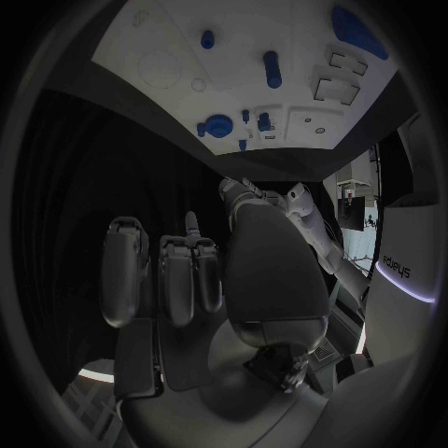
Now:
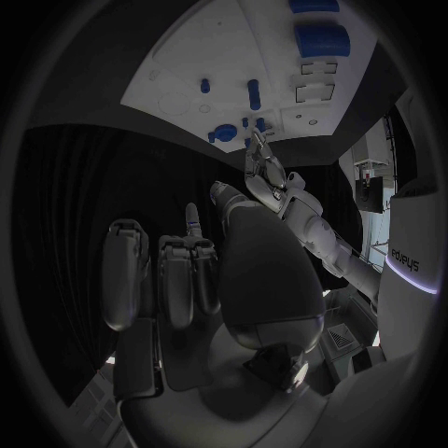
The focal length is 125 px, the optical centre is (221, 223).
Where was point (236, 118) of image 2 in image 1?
[236, 108]
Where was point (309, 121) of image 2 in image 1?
[316, 129]
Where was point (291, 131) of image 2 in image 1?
[293, 138]
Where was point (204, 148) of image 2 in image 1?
[189, 145]
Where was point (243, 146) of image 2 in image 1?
[236, 148]
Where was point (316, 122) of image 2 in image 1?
[323, 131]
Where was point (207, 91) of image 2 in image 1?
[209, 46]
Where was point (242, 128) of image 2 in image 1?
[240, 123]
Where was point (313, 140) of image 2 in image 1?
[311, 153]
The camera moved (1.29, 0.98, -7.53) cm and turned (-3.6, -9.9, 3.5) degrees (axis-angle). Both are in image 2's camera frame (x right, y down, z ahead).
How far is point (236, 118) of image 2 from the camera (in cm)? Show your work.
Match in image 1: (236, 108)
Lens distortion: too large to triangulate
Depth ≈ 25.7 cm
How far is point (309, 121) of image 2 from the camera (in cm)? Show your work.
Match in image 1: (316, 129)
Lens distortion: too large to triangulate
Depth ≈ 22.5 cm
